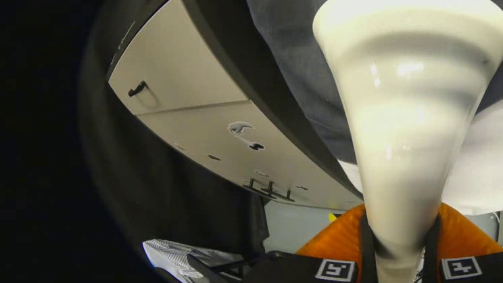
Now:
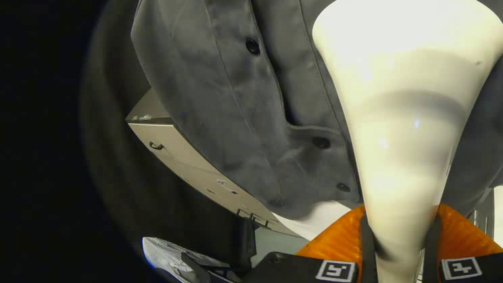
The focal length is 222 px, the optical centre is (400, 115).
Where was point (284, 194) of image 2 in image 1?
hidden
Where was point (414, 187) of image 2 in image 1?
moved
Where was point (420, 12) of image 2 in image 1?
moved
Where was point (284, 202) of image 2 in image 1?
hidden
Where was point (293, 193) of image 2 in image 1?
hidden
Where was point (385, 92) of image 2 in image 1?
moved
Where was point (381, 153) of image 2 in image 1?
moved
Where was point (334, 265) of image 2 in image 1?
on the gripper
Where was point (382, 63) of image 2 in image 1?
moved
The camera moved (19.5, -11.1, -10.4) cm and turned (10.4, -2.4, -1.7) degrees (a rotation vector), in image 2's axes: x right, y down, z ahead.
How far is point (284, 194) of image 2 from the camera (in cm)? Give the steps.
In image 1: hidden, so can't triangulate
Estimated depth: about 27.1 cm
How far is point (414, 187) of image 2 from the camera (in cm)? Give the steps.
In image 1: it moved, so can't triangulate
Estimated depth: about 10.1 cm
